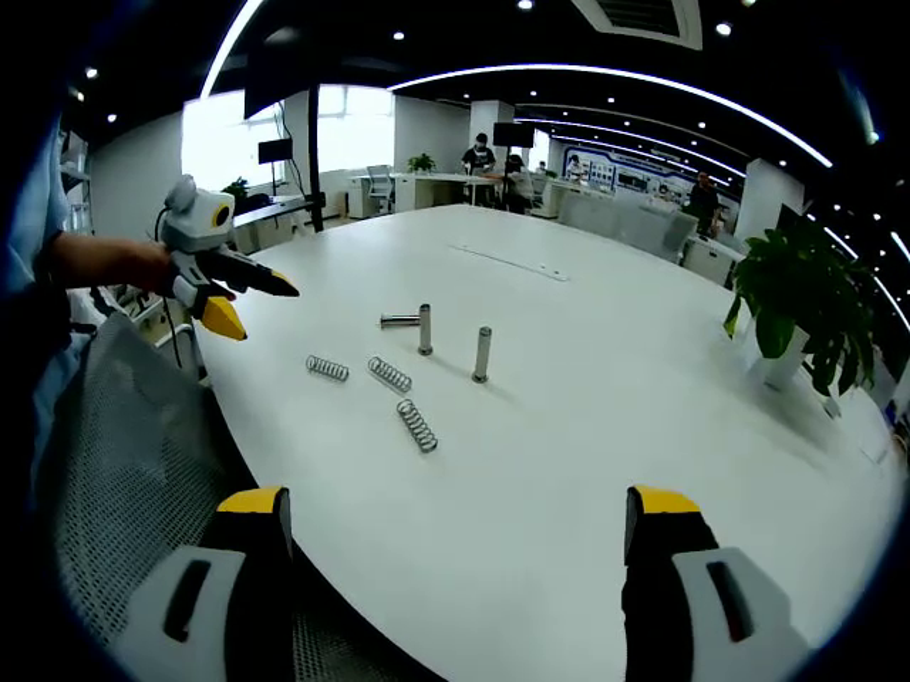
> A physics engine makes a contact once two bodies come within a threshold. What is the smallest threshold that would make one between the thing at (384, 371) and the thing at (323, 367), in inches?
~0.9 inches
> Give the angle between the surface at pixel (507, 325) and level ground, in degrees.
~0°
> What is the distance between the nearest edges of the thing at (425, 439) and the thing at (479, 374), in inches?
~3.0 inches
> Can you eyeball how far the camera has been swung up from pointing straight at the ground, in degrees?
~56°
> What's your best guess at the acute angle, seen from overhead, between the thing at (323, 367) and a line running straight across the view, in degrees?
~18°
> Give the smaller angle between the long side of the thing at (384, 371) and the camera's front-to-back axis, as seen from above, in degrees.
~54°
